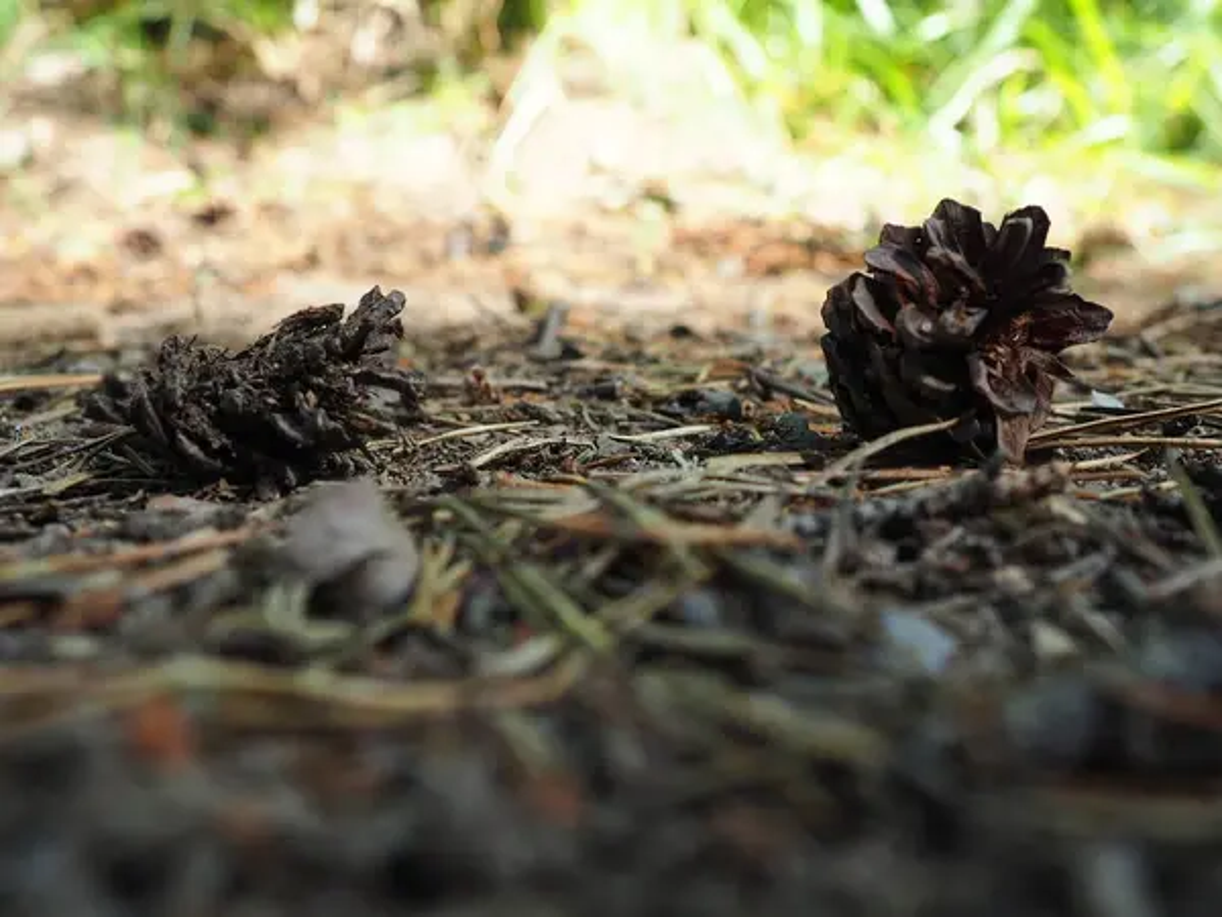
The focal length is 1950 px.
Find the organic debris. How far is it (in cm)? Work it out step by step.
Position in the image: (267, 398)
Edges: (88, 414), (418, 373)
Size in the image = √((418 - 88)² + (414 - 373)²) = 333 px
Actual size ≈ 5.0 cm
Depth = focal length · actual size / size in the image = 1950 · 5.0 / 333 = 29.3 cm
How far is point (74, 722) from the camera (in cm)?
19.2
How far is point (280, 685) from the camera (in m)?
0.199
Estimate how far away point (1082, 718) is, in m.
0.195
